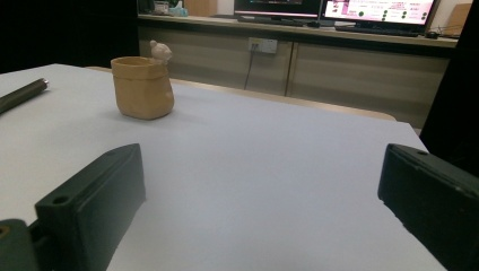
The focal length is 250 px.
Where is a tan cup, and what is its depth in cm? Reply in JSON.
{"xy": [144, 92], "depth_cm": 33.9}
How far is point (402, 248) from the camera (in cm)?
18.3
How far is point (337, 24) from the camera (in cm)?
159.4
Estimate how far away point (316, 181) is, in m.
0.250
